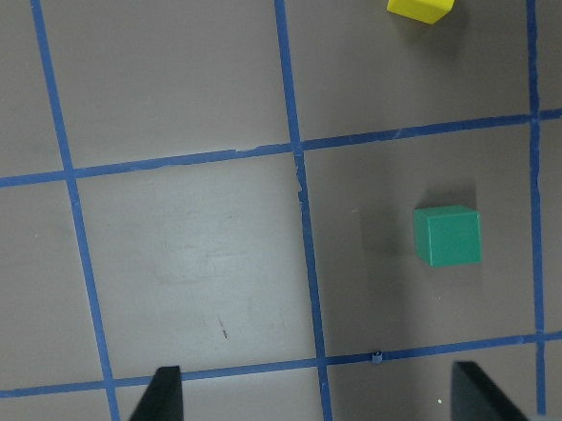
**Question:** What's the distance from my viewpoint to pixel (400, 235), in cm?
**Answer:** About 46.8 centimetres.

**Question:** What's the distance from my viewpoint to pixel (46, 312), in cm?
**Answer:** About 48.5 centimetres.

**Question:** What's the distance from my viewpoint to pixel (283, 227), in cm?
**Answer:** About 46.8 centimetres.

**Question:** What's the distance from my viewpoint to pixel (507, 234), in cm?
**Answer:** About 46.6 centimetres.

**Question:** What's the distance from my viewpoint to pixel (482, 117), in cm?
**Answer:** About 44.9 centimetres.

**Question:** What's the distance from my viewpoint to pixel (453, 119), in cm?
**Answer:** About 44.9 centimetres.

